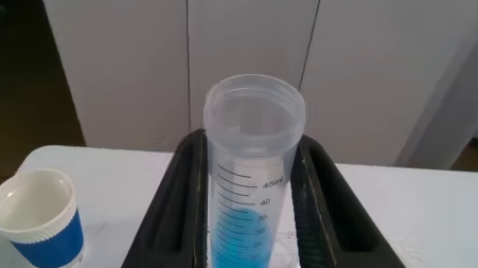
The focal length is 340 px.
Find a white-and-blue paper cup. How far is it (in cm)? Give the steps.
Position in the image: (31, 209)
Opposite edges: (8, 180), (82, 253)
Apparent size = √((82 − 8)² + (253 − 180)²) = 104 px
Actual size ≈ 10.7 cm
Distance = focal length × actual size / apparent size = 340 × 10.7 / 104 = 35.0 cm
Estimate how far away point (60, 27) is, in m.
0.937
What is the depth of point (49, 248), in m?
0.325
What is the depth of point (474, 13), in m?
0.769
